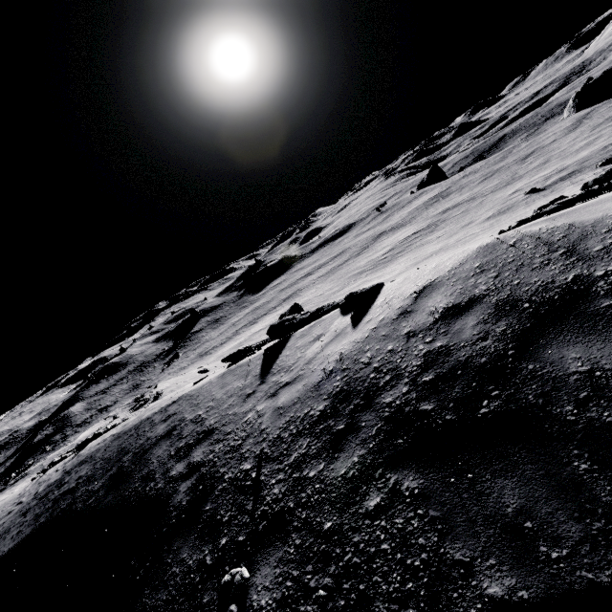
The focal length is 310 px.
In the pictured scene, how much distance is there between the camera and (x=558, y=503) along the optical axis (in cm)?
214

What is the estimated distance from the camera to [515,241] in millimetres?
4629

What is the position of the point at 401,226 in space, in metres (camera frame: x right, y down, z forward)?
(22.15, -18.59, 71.25)

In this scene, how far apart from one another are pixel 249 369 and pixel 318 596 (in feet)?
22.4

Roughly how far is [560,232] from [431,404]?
3.00 m

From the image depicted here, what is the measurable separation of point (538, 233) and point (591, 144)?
55.1 meters

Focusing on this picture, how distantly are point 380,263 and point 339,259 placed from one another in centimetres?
3130

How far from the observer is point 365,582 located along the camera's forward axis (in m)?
2.55

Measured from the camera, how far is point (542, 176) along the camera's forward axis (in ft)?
135

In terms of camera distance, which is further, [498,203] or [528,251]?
[498,203]

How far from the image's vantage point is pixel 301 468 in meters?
4.07

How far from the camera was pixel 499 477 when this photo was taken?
2484 mm

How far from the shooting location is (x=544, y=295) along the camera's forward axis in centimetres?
353

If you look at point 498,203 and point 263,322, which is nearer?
point 498,203

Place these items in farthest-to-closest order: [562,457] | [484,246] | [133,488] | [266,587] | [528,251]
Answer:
[133,488] > [484,246] > [528,251] > [266,587] > [562,457]

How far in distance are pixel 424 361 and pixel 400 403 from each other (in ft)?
2.14

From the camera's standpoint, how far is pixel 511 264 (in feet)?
14.2

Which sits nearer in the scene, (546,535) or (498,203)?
(546,535)

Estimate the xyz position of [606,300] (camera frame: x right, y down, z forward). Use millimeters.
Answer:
(2952, -52, 3004)

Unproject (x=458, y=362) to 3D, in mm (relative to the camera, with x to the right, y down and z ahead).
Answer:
(1808, 674, 3627)

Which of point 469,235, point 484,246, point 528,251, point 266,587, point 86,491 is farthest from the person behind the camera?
point 469,235

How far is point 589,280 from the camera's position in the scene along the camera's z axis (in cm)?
330

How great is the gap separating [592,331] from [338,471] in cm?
295
